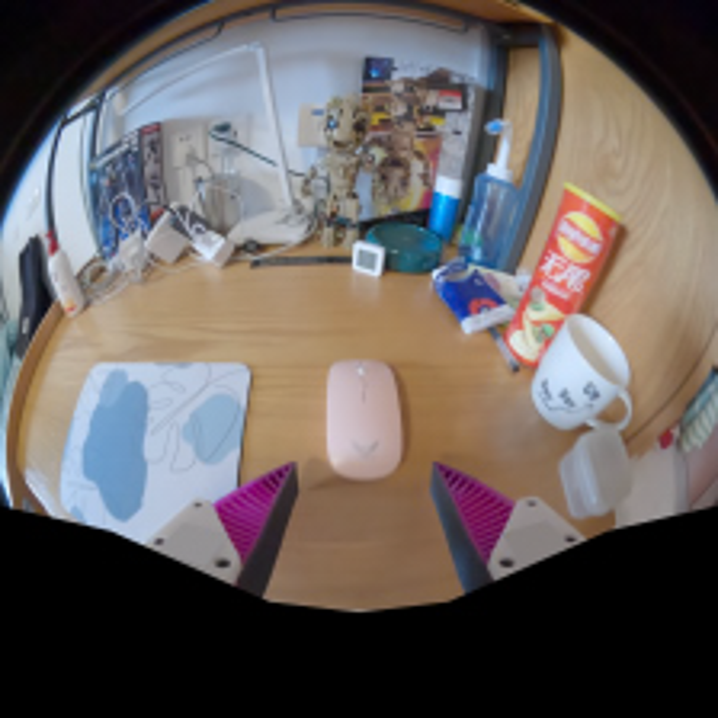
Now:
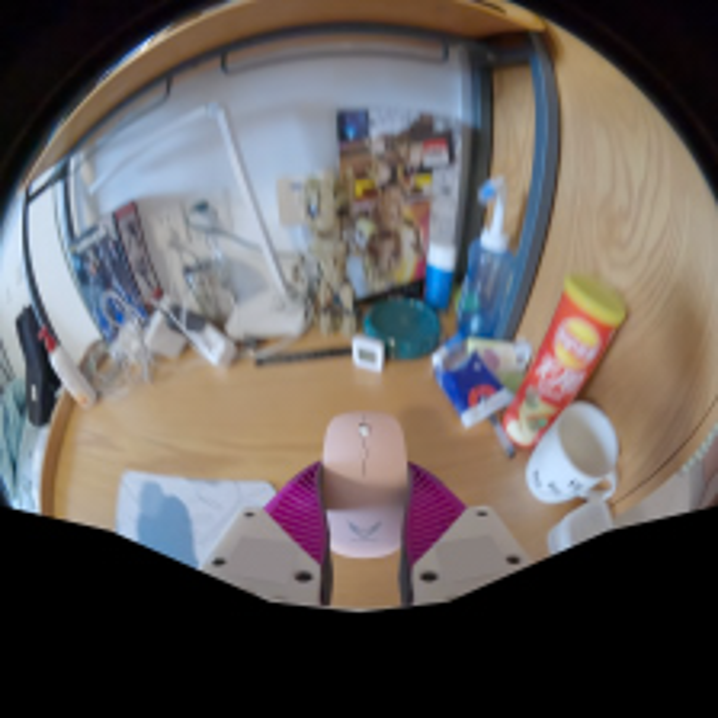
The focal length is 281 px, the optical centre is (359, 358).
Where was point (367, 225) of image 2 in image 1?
[379, 151]
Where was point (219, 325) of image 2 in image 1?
[221, 232]
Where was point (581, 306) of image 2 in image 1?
[583, 198]
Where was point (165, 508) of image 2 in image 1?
[124, 396]
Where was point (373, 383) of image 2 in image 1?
[370, 286]
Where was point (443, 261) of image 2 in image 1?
[450, 190]
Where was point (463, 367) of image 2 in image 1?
[463, 279]
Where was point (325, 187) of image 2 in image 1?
[346, 105]
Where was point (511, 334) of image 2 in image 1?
[512, 268]
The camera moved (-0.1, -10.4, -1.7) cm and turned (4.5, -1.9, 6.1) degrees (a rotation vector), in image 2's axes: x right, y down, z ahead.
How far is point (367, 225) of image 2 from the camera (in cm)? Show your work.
Match in image 1: (379, 151)
Lens distortion: too large to triangulate
Depth by eye ≈ 41.7 cm
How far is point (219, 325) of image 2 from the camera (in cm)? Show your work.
Match in image 1: (221, 232)
Lens distortion: too large to triangulate
Depth by eye ≈ 49.3 cm
